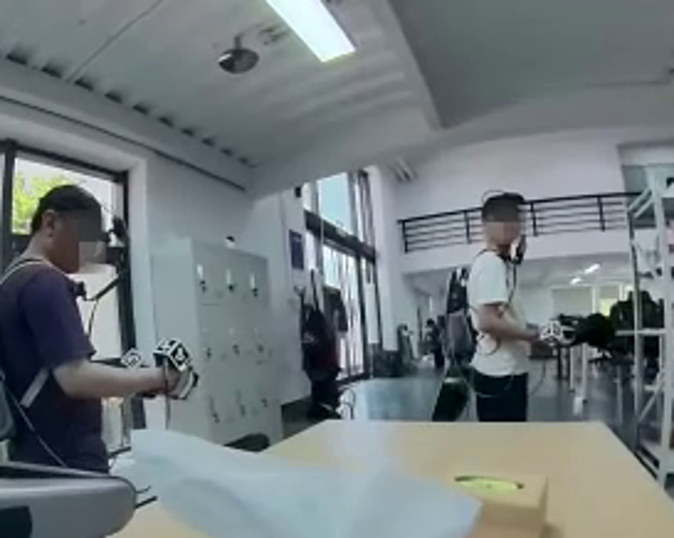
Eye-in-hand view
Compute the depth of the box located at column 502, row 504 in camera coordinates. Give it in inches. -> Roughly 15.4 inches
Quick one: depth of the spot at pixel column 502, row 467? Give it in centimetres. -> Roughly 71.3 centimetres
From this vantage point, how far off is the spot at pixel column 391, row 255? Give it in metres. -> Roughly 5.421 metres
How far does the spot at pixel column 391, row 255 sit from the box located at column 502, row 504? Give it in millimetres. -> Roughly 5085 millimetres
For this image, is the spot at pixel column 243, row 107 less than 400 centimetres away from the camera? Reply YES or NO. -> YES
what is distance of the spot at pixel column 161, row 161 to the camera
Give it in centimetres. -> Roughly 275.8 centimetres
